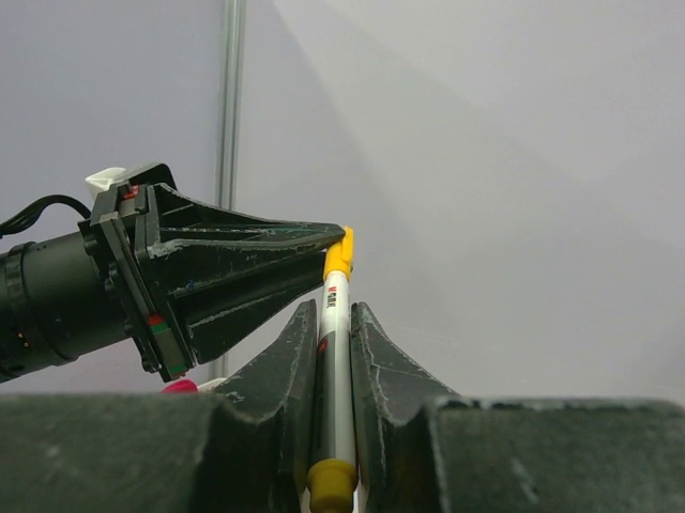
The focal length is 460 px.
Q1. Find which of the surface at (440, 252) and the surface at (621, 257) lies farther from the camera.
A1. surface at (440, 252)

Q2. How far is the surface at (678, 468) from me, looking through this camera? I need it in millimeters.
A2. 32

Q3. the depth at the surface at (595, 201)? I need it in millimeters.
A3. 667

Q4. Would the surface at (261, 51) be farther from the viewpoint than the surface at (87, 282)? (yes/no)
A4. Yes.

Q5. Quick one: depth of the surface at (554, 368)? I need it in millimeters.
A5. 716

Q6. How far is it from the surface at (261, 51) over to the surface at (87, 282)? I need it in millimeters.
A6. 811

